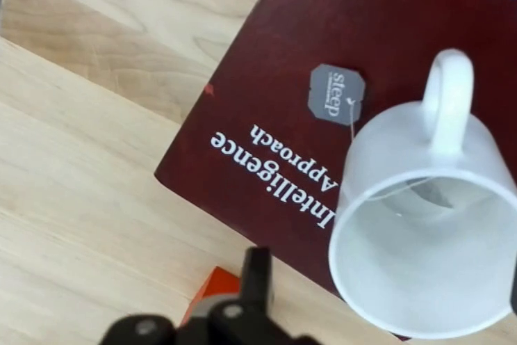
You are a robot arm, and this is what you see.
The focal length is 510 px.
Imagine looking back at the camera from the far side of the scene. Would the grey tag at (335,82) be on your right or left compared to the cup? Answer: Right
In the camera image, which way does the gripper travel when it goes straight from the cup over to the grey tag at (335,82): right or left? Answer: Left
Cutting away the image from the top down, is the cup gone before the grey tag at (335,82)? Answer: No
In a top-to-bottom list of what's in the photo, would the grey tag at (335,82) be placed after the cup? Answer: No
